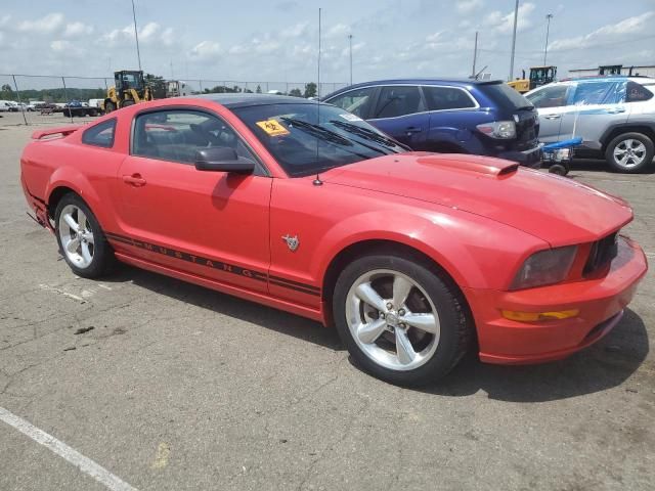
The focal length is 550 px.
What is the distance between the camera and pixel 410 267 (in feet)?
8.86

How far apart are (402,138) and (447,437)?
17.6ft

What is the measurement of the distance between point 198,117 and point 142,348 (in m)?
1.58

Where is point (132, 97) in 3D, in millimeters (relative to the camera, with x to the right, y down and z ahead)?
(-10901, -8269, 30688)

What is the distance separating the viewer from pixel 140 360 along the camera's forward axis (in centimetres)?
324

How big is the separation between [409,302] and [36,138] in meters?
4.08

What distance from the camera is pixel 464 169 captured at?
11.0ft

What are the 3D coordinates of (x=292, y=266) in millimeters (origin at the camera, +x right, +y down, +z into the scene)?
(-204, 121, 3166)

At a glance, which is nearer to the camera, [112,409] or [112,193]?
[112,409]

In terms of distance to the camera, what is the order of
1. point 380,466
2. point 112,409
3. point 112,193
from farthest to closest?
1. point 112,193
2. point 112,409
3. point 380,466

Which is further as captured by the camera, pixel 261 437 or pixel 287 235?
pixel 287 235

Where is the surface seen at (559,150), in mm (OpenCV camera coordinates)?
(3633, -1484, 8602)

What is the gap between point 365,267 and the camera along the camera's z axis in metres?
2.86

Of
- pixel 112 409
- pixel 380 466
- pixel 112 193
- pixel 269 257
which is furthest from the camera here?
pixel 112 193

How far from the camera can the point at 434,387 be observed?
2898 mm

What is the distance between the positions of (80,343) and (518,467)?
2667mm

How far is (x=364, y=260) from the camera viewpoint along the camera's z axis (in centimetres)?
286

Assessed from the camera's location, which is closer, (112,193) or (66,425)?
(66,425)

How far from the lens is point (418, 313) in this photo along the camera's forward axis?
282 cm

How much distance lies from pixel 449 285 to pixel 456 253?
187 mm

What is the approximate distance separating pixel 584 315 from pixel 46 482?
246cm

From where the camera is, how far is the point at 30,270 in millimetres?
4910

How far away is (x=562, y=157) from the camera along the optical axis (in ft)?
28.3
